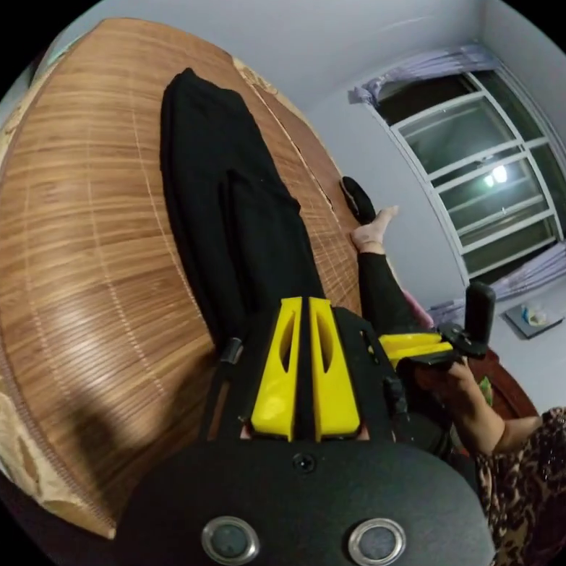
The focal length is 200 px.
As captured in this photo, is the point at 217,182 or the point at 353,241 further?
the point at 353,241

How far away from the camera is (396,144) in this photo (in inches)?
79.35

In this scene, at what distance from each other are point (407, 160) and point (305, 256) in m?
2.669

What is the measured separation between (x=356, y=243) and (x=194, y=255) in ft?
2.658

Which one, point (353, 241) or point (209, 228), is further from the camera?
point (353, 241)

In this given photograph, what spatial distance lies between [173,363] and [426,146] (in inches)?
125.22

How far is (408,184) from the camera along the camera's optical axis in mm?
2049

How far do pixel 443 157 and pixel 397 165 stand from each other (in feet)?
2.191

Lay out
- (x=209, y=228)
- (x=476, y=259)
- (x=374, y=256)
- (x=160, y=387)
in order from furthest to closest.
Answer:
(x=476, y=259), (x=374, y=256), (x=209, y=228), (x=160, y=387)

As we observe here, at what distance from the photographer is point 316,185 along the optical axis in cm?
81.2

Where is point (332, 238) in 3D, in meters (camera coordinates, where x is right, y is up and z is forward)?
(0.165, 0.153, 0.677)

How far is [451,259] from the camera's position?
1958mm

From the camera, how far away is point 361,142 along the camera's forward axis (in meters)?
2.199

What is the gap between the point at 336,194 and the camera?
1.031m

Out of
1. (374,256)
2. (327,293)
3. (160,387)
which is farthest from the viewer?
(374,256)

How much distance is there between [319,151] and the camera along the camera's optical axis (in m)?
1.243

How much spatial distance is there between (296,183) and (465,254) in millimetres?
2596

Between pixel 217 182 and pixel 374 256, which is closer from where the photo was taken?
pixel 217 182

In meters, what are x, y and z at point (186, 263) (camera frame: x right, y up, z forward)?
(-0.118, 0.025, 0.235)

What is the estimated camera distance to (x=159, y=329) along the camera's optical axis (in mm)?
184

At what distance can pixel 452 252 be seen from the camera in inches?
76.38

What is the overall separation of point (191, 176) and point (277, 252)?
17.2 centimetres

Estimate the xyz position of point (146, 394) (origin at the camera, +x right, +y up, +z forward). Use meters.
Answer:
(-0.129, -0.096, 0.146)
